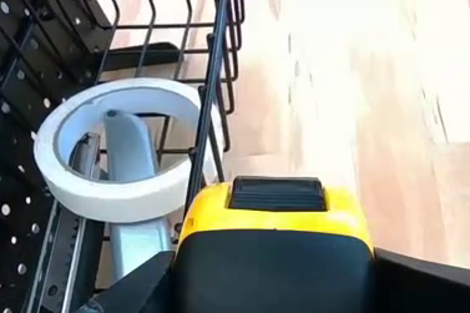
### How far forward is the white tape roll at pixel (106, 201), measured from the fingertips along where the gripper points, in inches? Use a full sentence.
In the pointing direction, the distance still to close between the jaws and the white tape roll at pixel (106, 201) is 3.4 in.

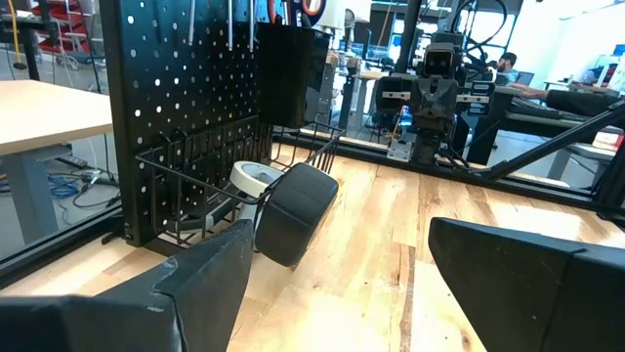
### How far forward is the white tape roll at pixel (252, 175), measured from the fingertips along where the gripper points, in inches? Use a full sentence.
In the pointing direction, the distance still to close between the jaws and the white tape roll at pixel (252, 175) is 11.8 in.

